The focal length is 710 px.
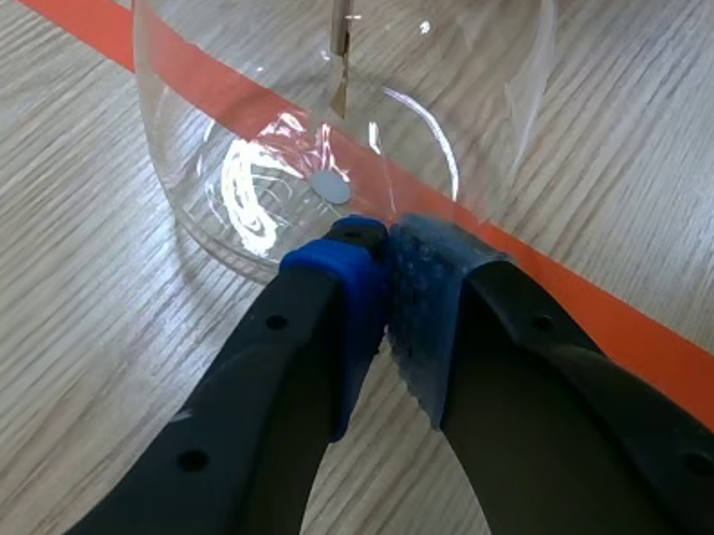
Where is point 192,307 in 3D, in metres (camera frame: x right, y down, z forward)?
(-0.042, 0.010, 0.182)

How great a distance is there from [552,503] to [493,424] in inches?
0.59

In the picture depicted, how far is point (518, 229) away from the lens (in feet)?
0.654

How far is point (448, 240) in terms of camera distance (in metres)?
0.112

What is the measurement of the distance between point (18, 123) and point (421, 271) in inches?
6.03

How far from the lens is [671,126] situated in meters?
0.221

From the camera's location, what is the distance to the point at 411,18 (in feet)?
0.780

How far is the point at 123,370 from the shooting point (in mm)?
174

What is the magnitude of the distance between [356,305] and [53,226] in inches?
4.66

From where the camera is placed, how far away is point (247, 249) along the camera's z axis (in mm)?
187

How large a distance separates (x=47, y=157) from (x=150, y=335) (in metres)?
0.067

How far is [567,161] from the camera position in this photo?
0.212 metres

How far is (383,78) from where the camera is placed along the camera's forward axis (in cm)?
22.3

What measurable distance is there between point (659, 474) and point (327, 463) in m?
0.108

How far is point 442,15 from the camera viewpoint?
0.785ft

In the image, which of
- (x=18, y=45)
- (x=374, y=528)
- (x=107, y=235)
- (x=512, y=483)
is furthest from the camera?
(x=18, y=45)

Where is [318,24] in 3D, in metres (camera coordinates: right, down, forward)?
(-0.013, -0.081, 0.230)

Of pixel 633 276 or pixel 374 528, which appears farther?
pixel 633 276

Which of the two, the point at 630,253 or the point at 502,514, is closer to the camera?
the point at 502,514

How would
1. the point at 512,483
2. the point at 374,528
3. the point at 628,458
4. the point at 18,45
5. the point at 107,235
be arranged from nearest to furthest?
the point at 628,458, the point at 512,483, the point at 374,528, the point at 107,235, the point at 18,45

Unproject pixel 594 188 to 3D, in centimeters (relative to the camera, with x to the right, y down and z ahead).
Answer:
(6.9, -2.3, 20.8)

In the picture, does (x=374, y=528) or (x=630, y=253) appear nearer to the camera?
(x=374, y=528)

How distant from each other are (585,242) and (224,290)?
0.326 feet
